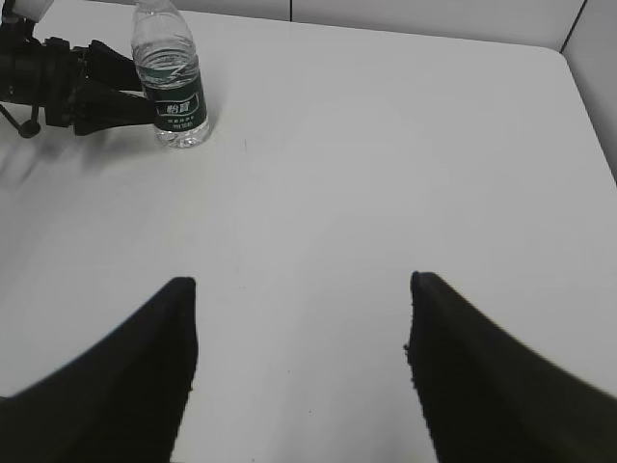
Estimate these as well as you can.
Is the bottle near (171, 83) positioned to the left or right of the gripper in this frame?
left
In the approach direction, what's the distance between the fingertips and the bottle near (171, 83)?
approximately 34.7 centimeters
